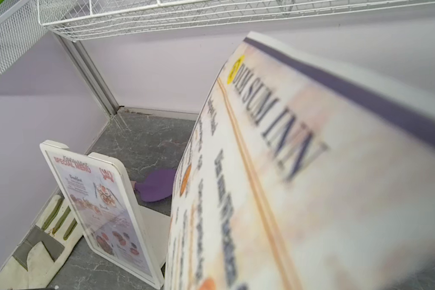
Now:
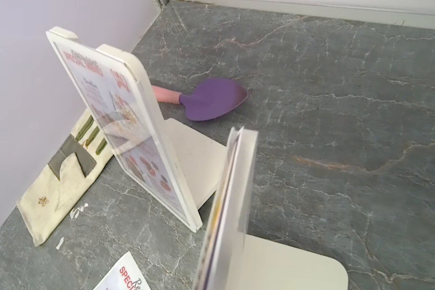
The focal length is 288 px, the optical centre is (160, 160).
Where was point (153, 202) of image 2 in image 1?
[121, 272]
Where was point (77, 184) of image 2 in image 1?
[47, 269]
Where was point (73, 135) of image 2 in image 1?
[39, 226]
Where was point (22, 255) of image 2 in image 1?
out of view
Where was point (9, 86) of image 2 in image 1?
out of view
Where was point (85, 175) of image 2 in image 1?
[54, 260]
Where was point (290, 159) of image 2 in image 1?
hidden
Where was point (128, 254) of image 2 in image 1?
out of view
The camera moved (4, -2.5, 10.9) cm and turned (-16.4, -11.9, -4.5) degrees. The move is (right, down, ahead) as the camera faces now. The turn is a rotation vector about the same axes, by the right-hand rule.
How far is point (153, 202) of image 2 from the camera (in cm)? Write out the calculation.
Match in image 1: (121, 272)
Lens distortion: small, but non-square pixels can throw off triangulation
Depth by eye ≈ 39.8 cm
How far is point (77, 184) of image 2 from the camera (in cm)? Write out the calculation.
Match in image 1: (47, 269)
Lens distortion: small, but non-square pixels can throw off triangulation
Depth by eye ≈ 48.5 cm
